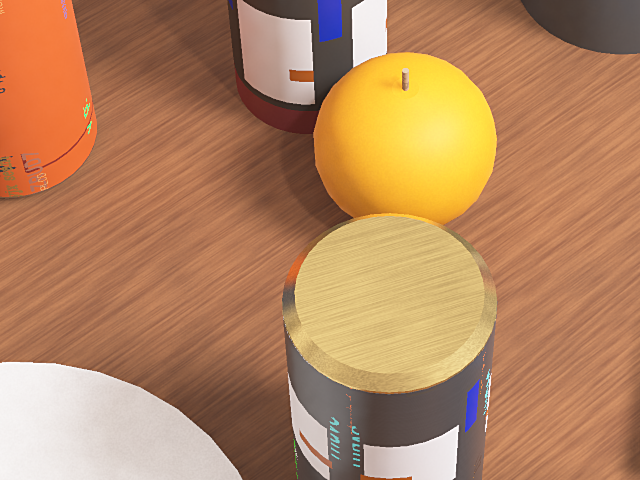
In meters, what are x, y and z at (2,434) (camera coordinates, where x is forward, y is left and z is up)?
(0.650, 0.115, -0.071)

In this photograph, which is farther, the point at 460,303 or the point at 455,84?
the point at 455,84

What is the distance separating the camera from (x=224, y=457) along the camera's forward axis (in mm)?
635

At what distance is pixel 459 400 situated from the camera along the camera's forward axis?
0.548 meters

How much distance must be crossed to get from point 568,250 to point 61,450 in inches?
8.32

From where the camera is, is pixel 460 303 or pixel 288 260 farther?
pixel 288 260

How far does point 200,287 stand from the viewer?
697mm

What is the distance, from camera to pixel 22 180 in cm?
71.2

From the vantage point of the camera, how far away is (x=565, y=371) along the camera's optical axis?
0.669m

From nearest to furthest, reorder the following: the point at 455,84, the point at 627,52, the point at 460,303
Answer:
the point at 460,303 < the point at 455,84 < the point at 627,52

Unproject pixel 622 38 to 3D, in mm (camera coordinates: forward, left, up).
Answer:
(752, -127, 85)

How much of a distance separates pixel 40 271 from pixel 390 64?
0.160 metres

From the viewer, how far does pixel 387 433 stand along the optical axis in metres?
0.550

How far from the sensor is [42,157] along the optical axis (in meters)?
0.705

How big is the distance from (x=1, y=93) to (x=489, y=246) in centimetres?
19.8

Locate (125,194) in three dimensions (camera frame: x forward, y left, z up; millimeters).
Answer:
(725, 79, 18)

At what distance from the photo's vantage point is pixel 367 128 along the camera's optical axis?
2.176 feet

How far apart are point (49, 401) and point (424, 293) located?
0.175 meters

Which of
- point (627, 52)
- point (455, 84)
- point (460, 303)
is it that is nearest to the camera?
point (460, 303)

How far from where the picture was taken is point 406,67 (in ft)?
2.214

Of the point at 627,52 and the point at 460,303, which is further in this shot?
the point at 627,52

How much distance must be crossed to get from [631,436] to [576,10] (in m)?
0.192

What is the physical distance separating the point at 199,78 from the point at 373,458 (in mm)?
249
